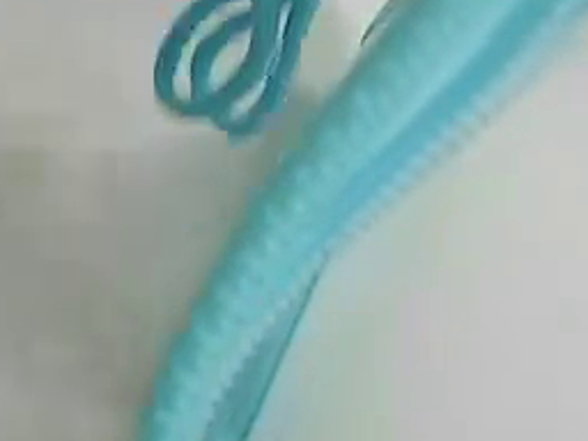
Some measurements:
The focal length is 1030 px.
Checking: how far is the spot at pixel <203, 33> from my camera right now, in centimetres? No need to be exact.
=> roughly 29 cm
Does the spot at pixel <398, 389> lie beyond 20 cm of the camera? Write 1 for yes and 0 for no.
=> 1
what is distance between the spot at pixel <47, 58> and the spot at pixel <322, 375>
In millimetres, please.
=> roughly 119 mm
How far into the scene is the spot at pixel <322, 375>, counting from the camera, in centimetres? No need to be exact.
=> roughly 29 cm
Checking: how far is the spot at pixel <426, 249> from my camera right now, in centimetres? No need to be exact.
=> roughly 29 cm
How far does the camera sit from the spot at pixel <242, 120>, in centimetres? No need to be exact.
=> roughly 29 cm
